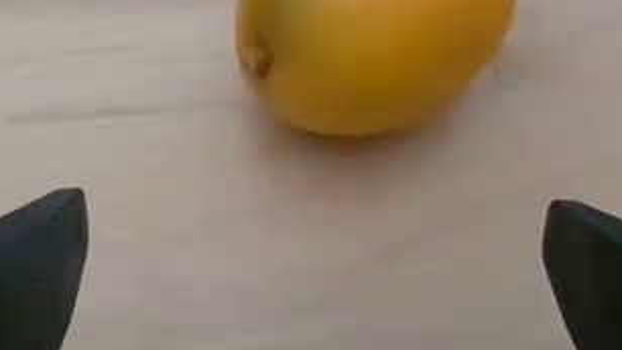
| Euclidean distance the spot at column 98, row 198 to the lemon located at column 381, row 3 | 8.6 centimeters. |
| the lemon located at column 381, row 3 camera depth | 14.2 centimeters. |
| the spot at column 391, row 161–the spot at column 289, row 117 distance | 3.3 centimeters. |
